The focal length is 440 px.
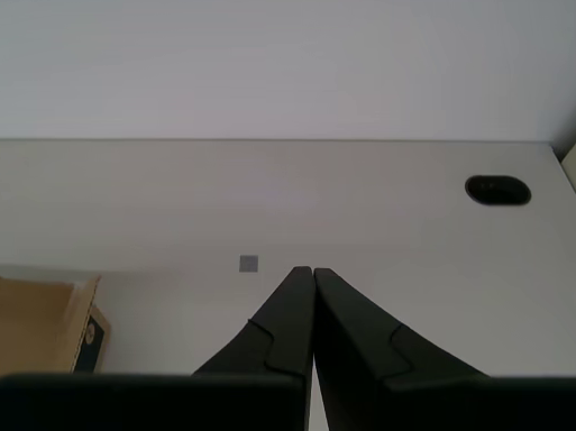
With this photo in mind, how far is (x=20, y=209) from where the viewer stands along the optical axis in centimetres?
60.3

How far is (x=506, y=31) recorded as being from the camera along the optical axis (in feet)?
1.84

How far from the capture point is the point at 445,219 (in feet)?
2.05

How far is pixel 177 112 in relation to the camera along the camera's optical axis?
0.64 metres

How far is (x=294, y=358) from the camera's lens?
2.48 inches

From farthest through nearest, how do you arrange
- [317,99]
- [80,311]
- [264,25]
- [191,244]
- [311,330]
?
[317,99] > [191,244] > [264,25] > [80,311] > [311,330]

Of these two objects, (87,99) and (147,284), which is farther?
(87,99)

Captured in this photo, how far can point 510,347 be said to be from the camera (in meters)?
0.52

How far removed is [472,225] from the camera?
2.033 ft

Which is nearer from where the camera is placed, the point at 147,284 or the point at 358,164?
the point at 147,284

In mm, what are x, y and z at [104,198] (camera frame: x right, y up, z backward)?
(-262, 25, -619)

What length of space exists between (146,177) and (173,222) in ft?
0.31

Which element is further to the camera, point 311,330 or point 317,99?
point 317,99

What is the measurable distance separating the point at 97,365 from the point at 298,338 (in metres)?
0.49

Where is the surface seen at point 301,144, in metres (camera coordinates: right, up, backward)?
(0.021, 0.113, -0.696)

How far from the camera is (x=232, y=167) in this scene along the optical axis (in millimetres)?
661

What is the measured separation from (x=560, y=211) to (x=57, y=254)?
2.294 ft

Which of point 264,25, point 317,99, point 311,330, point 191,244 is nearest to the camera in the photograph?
point 311,330

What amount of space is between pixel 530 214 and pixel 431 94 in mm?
222

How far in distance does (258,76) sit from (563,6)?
38.6 cm

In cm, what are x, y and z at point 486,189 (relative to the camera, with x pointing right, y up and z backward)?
(29.4, 3.9, -65.8)

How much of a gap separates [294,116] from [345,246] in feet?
0.70

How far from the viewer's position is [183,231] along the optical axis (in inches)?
23.38
